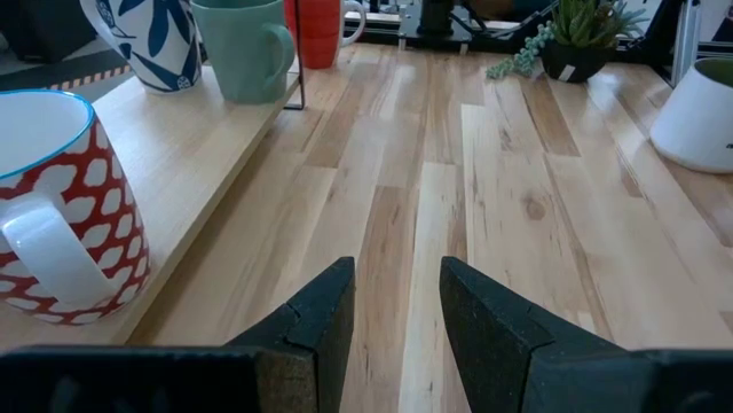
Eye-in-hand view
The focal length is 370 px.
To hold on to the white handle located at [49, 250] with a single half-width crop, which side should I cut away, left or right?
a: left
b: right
b
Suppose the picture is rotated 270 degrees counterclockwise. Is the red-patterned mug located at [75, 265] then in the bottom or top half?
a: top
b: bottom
a
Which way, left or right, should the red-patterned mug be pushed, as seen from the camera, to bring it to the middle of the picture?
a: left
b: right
b
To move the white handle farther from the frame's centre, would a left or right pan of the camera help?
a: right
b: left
a
